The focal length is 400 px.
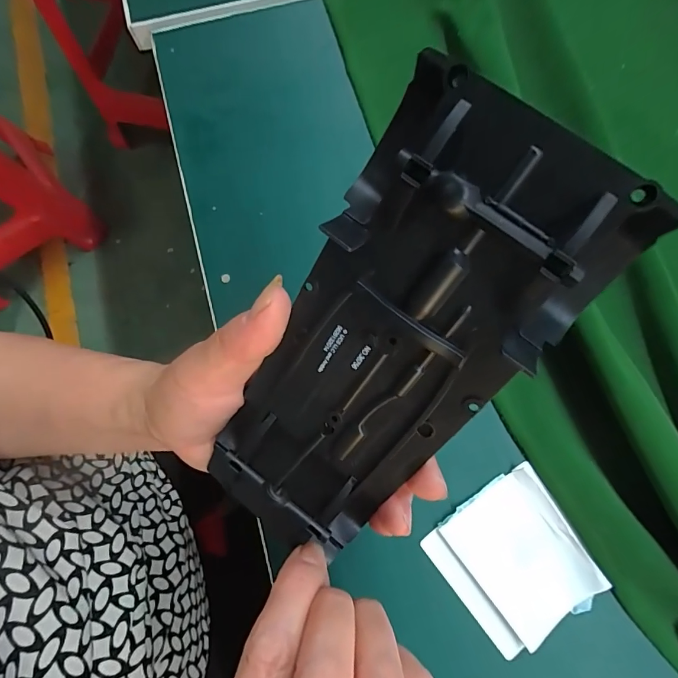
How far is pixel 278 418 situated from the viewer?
15.9 centimetres

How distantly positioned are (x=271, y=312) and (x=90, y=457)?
0.292 metres

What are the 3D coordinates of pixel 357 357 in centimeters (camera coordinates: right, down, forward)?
(0.6, 0.6, 13.4)

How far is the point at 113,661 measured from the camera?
23.8cm

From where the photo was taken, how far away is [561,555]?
0.210m

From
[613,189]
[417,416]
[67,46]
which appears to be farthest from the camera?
[67,46]

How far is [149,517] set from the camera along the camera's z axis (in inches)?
12.66

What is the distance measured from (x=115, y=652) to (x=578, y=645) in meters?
0.256

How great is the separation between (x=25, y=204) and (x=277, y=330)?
1.049m

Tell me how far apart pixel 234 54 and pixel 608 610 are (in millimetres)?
400

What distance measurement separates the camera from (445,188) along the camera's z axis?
0.096 m

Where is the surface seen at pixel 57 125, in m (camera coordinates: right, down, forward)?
(-0.838, -0.638, 1.204)

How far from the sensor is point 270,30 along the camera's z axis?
0.283m

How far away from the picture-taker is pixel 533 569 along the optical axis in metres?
0.209

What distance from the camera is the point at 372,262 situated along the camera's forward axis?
0.117m

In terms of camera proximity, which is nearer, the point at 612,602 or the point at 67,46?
the point at 612,602

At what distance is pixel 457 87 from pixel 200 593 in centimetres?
39.8

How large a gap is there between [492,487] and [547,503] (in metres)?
0.030

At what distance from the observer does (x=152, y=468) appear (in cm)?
36.7

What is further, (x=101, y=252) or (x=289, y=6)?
(x=101, y=252)

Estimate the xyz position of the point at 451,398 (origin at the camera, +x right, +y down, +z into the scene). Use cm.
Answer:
(3.6, 1.9, 12.6)

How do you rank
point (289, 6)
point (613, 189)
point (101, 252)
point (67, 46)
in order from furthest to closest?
point (101, 252) > point (67, 46) > point (289, 6) > point (613, 189)
